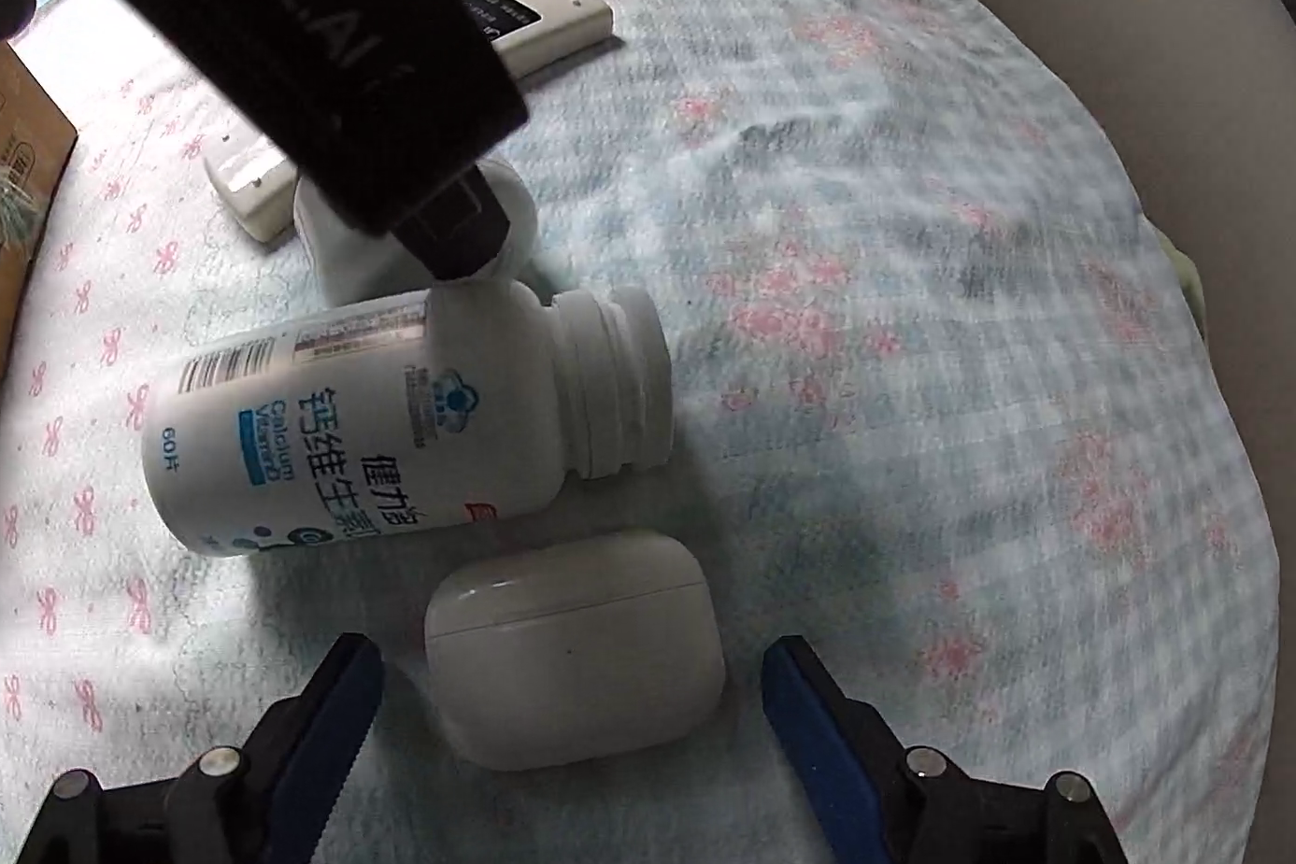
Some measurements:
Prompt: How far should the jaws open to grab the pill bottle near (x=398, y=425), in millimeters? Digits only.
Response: 45

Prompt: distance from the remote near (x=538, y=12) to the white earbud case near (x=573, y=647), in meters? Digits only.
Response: 0.189

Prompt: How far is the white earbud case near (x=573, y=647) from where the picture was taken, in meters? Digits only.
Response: 0.104

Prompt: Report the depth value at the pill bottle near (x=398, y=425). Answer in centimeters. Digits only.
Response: 9.5

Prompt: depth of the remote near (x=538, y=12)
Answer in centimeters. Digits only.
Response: 14.5

